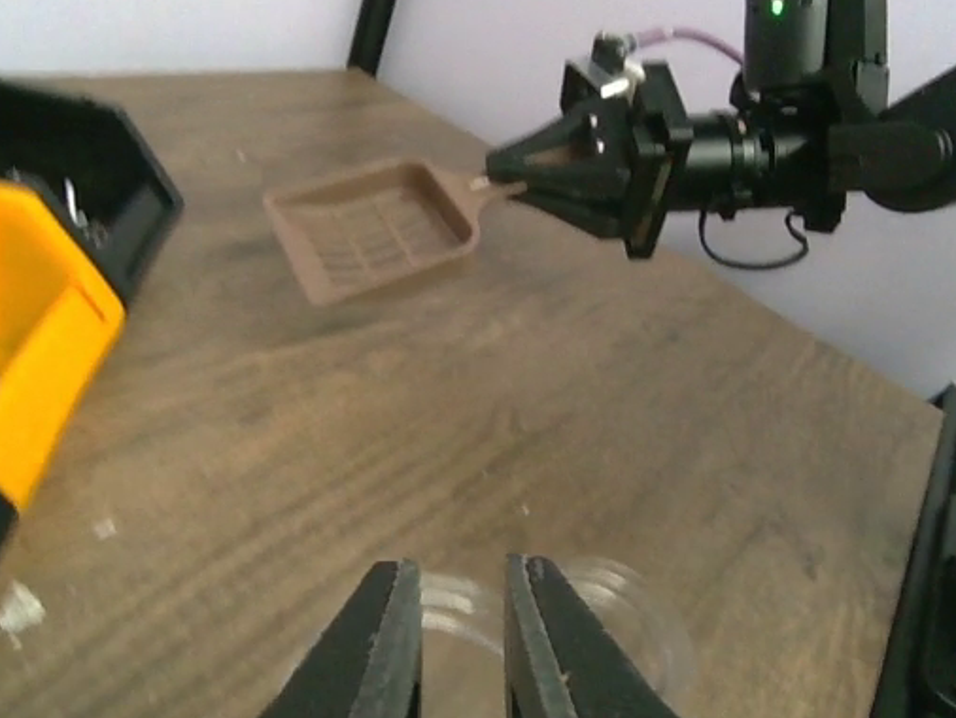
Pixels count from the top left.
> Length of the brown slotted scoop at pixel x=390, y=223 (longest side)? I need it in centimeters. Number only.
13.3
